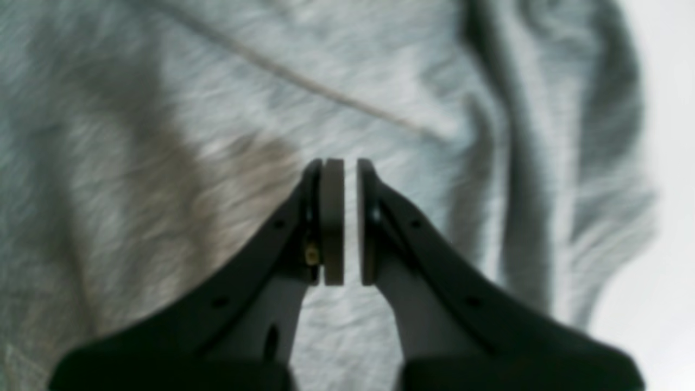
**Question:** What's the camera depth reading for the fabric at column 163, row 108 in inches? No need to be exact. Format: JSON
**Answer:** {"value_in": 6}

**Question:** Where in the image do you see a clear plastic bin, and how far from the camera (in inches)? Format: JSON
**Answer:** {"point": null, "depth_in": null}

